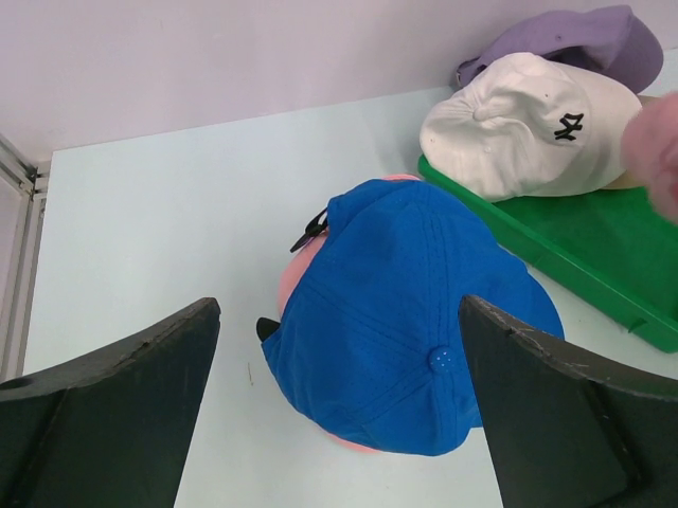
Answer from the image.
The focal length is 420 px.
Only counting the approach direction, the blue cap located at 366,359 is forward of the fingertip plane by 24 millimetres.
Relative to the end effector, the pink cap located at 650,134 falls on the right.
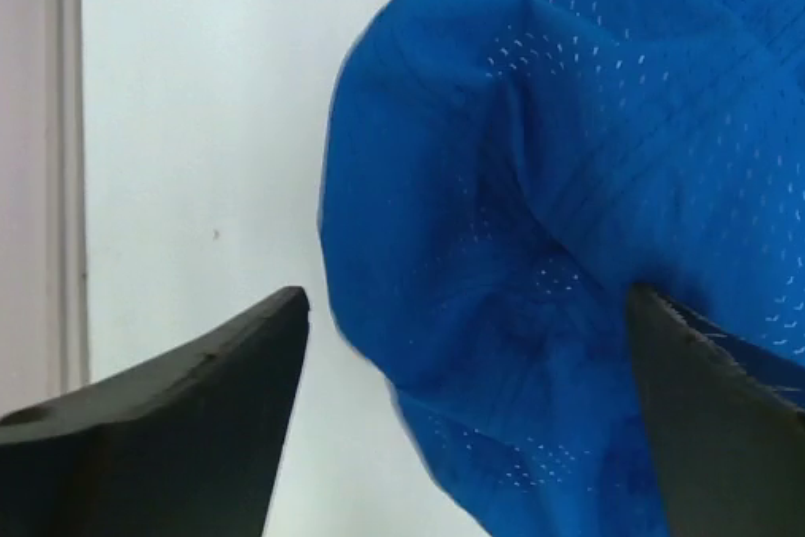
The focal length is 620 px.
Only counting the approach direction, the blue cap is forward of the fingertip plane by 27 millimetres.
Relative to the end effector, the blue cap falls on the right.
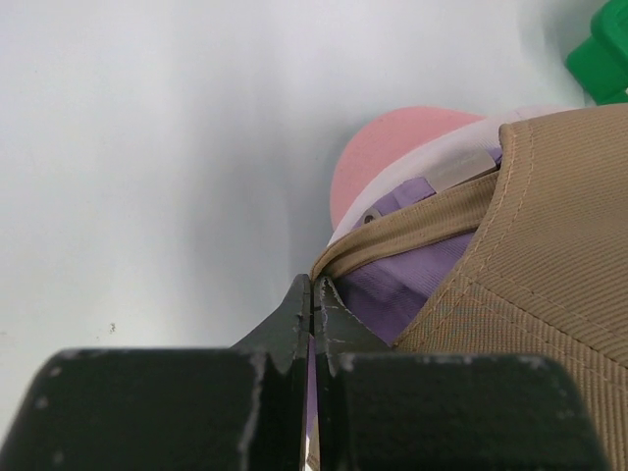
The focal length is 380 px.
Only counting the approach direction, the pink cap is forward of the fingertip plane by 182 millimetres.
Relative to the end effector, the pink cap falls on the right.
